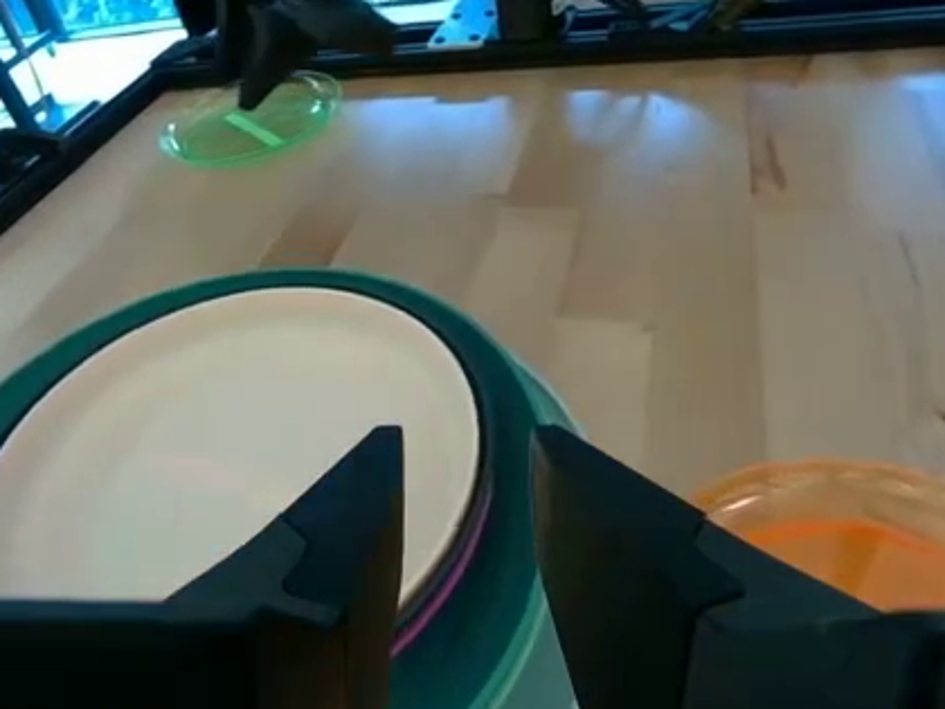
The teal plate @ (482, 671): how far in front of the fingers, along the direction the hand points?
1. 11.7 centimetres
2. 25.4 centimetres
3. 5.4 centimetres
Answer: 3
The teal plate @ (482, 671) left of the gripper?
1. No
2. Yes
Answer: 1
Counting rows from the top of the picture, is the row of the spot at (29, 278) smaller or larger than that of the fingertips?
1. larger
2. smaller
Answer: 2
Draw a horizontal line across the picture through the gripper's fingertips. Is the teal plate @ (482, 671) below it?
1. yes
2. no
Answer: 1
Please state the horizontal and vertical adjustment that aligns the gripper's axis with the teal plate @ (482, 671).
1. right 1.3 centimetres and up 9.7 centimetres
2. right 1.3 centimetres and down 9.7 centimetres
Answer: 2
